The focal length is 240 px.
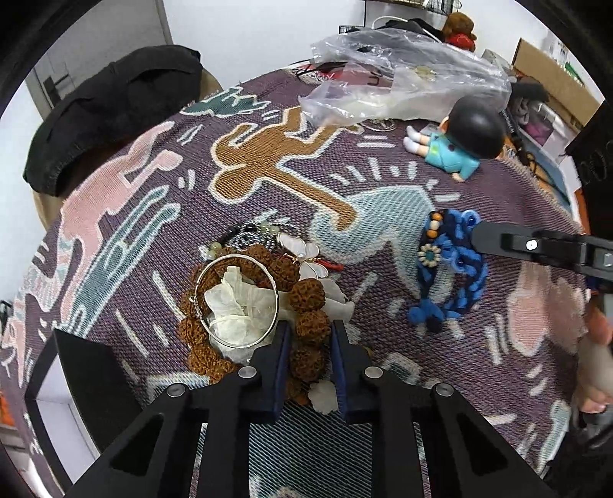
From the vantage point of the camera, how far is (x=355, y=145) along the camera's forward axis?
218mm

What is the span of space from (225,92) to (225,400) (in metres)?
0.396

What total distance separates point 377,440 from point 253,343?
74 mm

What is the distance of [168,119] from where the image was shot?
0.247 meters

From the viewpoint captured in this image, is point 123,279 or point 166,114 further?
point 166,114

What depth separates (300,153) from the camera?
213 millimetres

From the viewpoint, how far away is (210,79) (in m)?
0.385

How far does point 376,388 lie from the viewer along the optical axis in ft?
0.227

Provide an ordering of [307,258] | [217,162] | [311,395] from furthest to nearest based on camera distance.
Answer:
[217,162] > [307,258] > [311,395]

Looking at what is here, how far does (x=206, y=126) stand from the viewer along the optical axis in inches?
9.77

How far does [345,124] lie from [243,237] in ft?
0.560

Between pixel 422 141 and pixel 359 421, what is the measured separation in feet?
0.848

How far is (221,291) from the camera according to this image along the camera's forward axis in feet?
0.367

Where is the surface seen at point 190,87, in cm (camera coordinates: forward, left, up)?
(34.6, 25.0, 38.1)

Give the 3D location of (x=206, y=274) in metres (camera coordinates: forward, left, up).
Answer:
(0.123, 0.057, -0.005)

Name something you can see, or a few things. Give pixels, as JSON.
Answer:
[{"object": "clear plastic bag", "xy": [402, 88]}, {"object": "silver bangle", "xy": [238, 301]}, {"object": "black open box", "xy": [77, 383]}]

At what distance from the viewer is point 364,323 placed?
0.461ft

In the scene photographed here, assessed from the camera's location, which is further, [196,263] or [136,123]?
[136,123]
